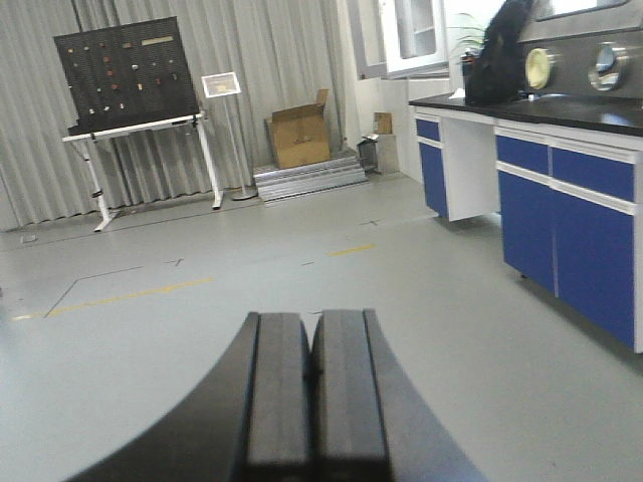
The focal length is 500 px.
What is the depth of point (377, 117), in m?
4.646
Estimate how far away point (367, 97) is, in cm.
494.3
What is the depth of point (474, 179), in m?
2.737
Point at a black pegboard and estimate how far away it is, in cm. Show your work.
Location: (126, 70)
Edges: (68, 85), (187, 64)
Span in pixels = √((187 - 68)² + (85 - 64)²) = 121 px
Real span ≈ 96.4 cm
Depth = focal length × real span / span in pixels = 500 × 96.4 / 121 = 398.3 cm
